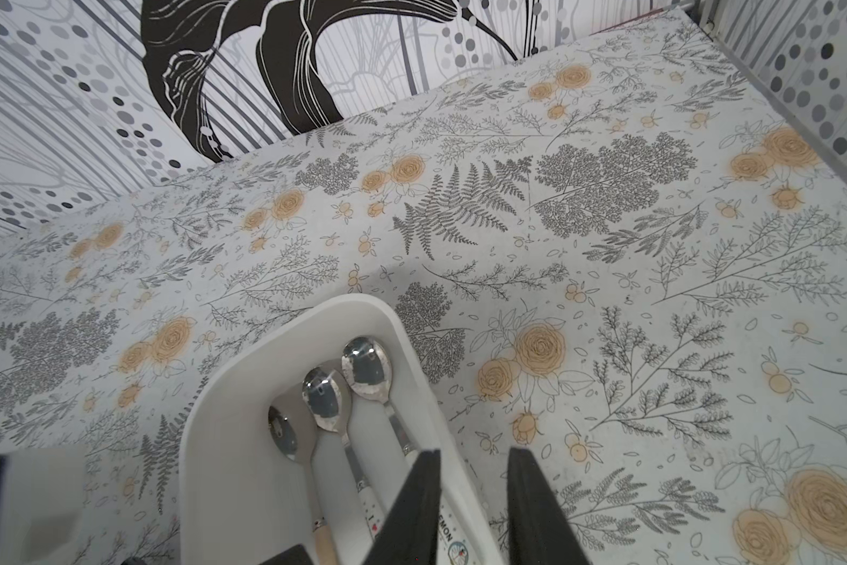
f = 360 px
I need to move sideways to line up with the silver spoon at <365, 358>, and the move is 8.7 centimeters to the left.
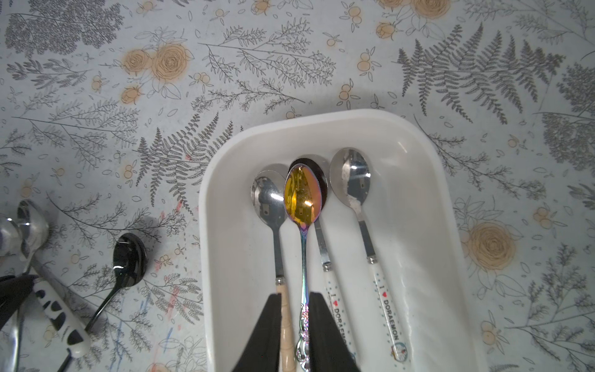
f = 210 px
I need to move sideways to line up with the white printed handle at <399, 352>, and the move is 8.5 centimeters to the right.
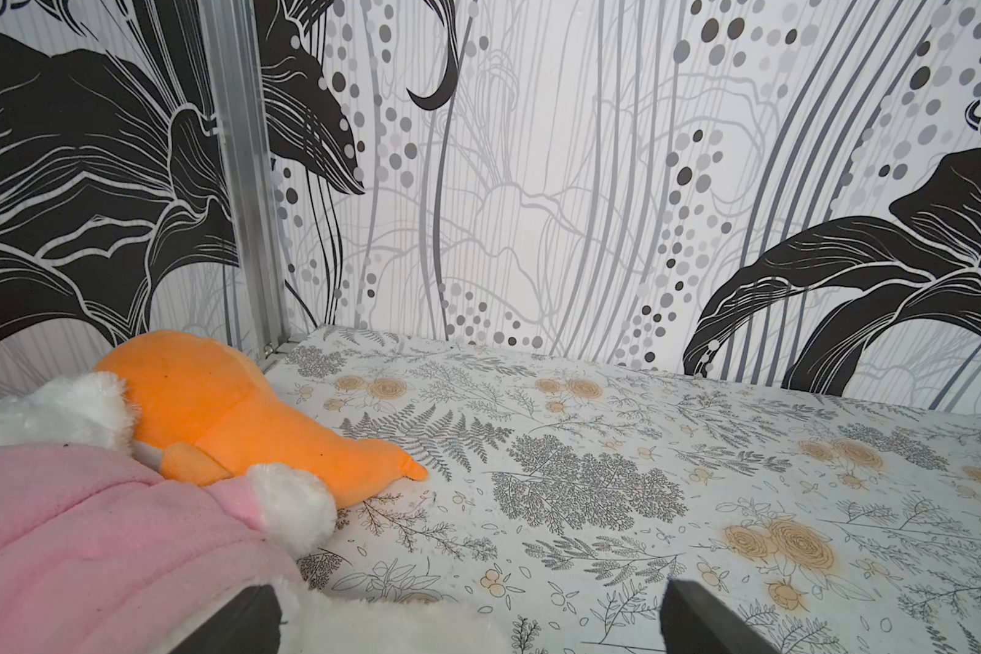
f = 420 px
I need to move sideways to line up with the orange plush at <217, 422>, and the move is 15.0 centimeters to the left.
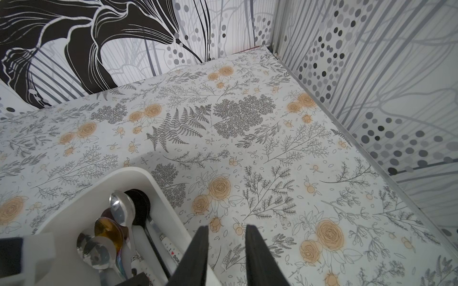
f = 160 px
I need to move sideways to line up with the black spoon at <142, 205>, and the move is 13.9 centimeters to the left.
